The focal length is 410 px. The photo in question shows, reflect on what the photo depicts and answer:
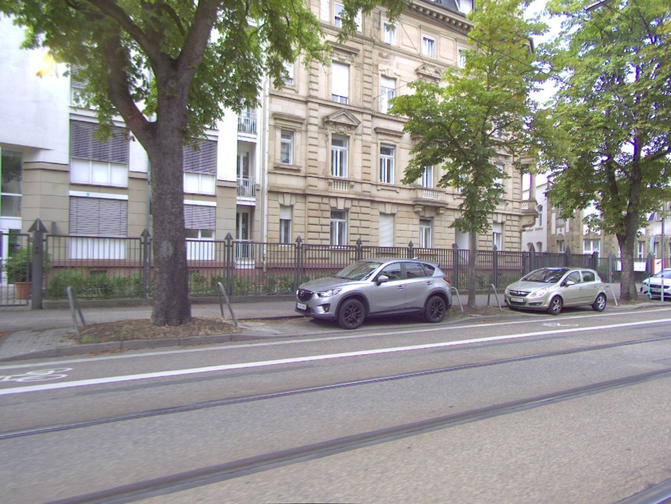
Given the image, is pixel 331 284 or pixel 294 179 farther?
pixel 294 179

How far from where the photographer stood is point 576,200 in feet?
71.1

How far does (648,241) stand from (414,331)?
32.1m

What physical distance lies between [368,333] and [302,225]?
12.7 m

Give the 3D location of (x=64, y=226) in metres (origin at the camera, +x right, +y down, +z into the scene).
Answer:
(-10.78, -0.98, 15.94)

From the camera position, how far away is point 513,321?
1148 centimetres

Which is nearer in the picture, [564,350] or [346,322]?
[564,350]

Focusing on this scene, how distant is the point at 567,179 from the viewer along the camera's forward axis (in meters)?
17.6

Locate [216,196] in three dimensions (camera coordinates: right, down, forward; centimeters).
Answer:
(-557, -248, 1903)

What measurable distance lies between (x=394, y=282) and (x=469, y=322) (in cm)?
234

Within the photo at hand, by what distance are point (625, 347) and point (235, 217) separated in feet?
61.9

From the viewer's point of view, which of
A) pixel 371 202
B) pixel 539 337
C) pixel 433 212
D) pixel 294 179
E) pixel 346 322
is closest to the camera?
pixel 539 337

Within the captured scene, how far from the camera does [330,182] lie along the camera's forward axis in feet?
72.5

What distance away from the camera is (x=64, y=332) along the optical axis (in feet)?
25.4

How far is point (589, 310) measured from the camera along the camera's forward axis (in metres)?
14.1

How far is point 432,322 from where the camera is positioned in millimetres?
11127

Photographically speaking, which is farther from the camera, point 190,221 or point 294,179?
point 294,179

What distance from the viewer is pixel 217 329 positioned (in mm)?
8446

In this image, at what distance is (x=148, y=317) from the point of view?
9236 mm

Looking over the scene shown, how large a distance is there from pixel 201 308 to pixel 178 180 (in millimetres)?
4381

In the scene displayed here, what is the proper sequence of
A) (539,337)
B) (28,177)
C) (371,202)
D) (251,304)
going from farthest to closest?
1. (371,202)
2. (28,177)
3. (251,304)
4. (539,337)

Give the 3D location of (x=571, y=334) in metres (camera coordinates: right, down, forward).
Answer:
(4.98, 1.67, 8.96)

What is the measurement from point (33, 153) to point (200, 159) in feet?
21.3
